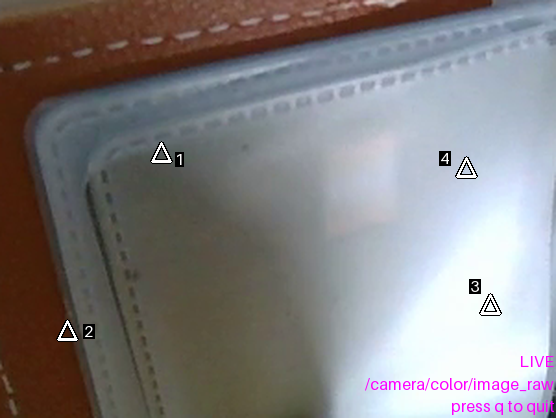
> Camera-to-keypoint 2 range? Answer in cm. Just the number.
7.0
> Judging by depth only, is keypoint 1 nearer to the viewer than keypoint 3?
yes
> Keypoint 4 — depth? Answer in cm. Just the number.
8.0
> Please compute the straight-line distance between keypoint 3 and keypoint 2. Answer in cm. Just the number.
5.4
